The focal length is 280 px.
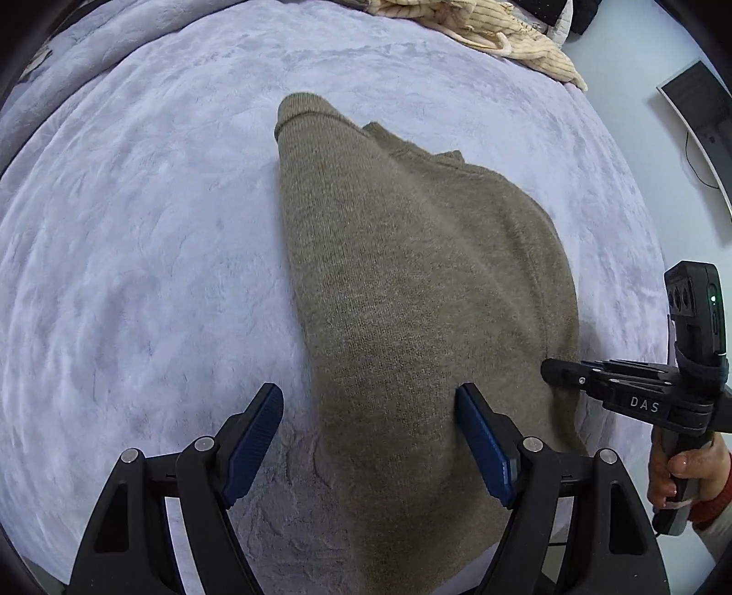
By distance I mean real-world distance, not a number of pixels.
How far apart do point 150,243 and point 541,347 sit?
0.26 metres

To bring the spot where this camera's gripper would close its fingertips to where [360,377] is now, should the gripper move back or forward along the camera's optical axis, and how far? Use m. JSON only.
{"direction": "back", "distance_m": 0.025}

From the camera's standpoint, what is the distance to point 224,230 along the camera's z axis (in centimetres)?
14.9

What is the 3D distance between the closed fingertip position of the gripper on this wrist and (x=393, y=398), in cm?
2.8

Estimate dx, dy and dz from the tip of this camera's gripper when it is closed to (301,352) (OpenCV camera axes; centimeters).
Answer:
(-3.6, -1.2, 1.5)

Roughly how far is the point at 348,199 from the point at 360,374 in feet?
0.24

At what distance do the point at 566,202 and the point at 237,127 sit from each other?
13.51 inches

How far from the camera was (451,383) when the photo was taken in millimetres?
114

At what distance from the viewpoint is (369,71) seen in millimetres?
214

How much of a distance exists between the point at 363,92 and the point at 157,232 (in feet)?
0.69

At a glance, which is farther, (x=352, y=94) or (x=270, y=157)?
(x=352, y=94)

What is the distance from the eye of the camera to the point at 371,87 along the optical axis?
0.685 feet

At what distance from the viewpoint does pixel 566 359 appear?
155 millimetres

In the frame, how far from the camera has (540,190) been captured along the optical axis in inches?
9.44

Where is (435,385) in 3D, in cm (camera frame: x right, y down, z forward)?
(2.7, 3.1, 11.0)

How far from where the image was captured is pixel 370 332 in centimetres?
10.9

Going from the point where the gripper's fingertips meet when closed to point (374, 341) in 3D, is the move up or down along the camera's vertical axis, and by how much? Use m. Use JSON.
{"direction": "up", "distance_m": 0.022}

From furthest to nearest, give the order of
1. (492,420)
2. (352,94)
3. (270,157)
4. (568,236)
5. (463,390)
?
(568,236) > (352,94) > (270,157) > (463,390) > (492,420)

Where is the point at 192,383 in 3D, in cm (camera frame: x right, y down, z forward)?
(-9.6, 4.0, 12.7)

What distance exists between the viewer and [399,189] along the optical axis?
131 mm

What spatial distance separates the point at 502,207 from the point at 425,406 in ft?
0.44

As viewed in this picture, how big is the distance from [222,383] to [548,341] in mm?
194

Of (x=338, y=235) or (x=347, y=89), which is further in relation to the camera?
(x=347, y=89)

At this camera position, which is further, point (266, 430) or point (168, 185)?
point (168, 185)

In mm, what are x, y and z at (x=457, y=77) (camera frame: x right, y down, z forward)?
(112, -292, 250)

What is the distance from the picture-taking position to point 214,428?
0.12 m

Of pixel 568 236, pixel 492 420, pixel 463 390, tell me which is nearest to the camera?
pixel 492 420
